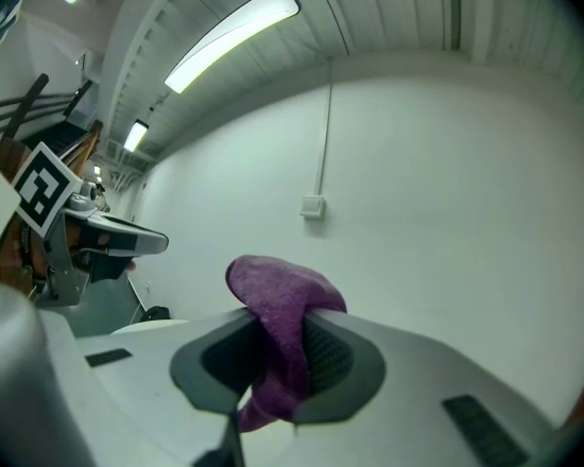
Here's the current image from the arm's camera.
**The surface at <313, 106> and the surface at <275, 79>: which is further from the camera?**
The surface at <275, 79>

**How much more distant from the viewpoint is the surface at <390, 102> than the surface at <374, 325>? A rough figure will do.**
51 centimeters

**Depth check: is the surface at <276, 346> in front of the surface at <239, 135> from the camera's point of view? Reply YES or NO.**
YES

**Let me know whether the surface at <298, 238> is farther from the camera than 30 centimeters. Reply YES or NO.**
YES

**How far is it from the surface at <390, 102> over to the surface at <239, 135>? A rough figure will do.**
102 centimeters

